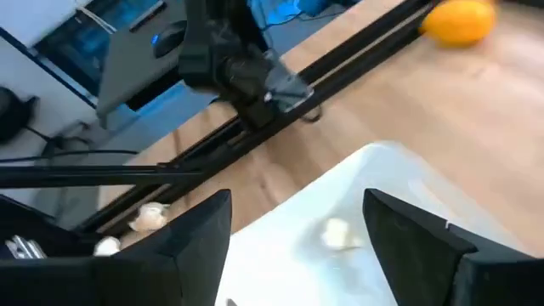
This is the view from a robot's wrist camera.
Query: Compute the distance along the gripper's forward axis from the finger tips to the garlic bulb seen at (337, 231). Report lengths in inches.
Result: 4.9 inches more.
Query: To center the gripper on the garlic bulb seen at (337, 231), go left or right?
Result: Right, judging by the image.
Query: wrist camera vertical offset from the gripper's centerline to the garlic bulb seen at (337, 231)
Report lengths in inches.
Result: Roughly 4.2 inches down.
